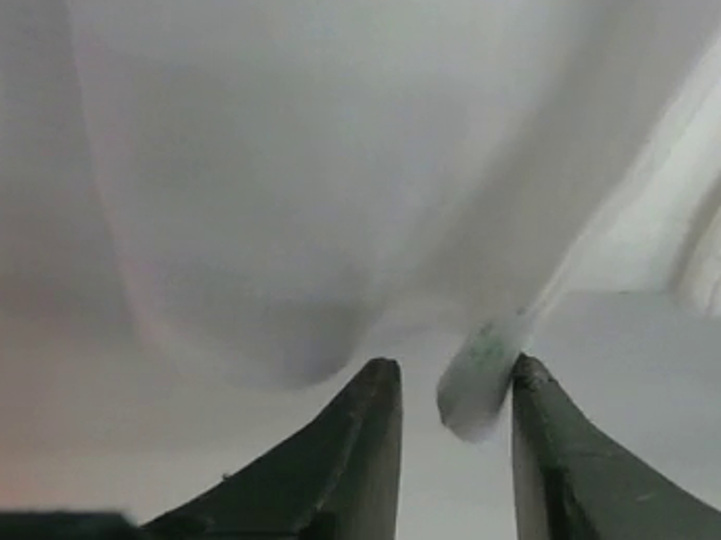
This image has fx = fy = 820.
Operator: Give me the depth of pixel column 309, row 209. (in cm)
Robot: 15.2 cm
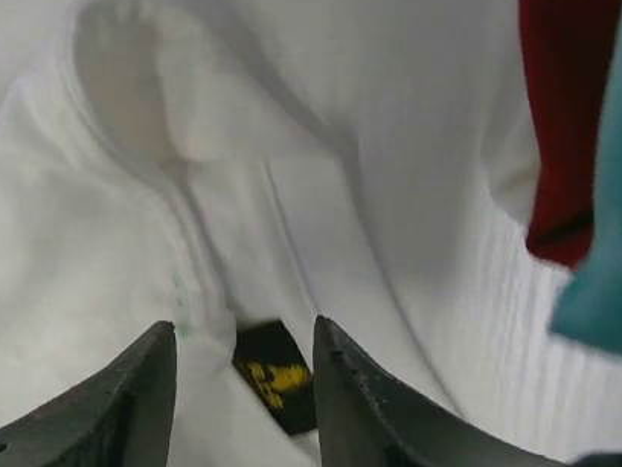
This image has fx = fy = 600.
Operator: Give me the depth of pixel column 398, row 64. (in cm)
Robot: 14.7 cm
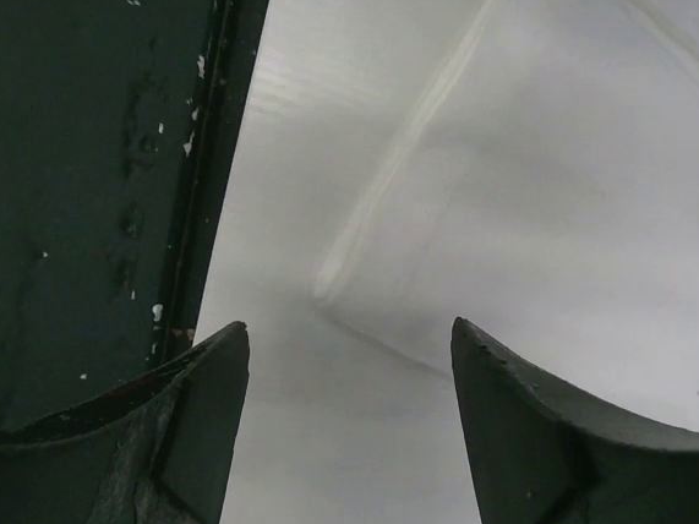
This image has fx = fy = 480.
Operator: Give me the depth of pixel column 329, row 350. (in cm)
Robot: 17.1 cm
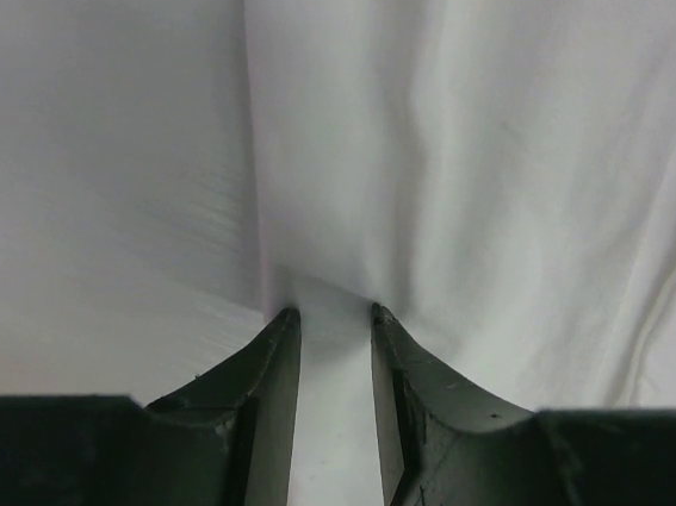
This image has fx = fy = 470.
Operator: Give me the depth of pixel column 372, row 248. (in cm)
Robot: 13.8 cm
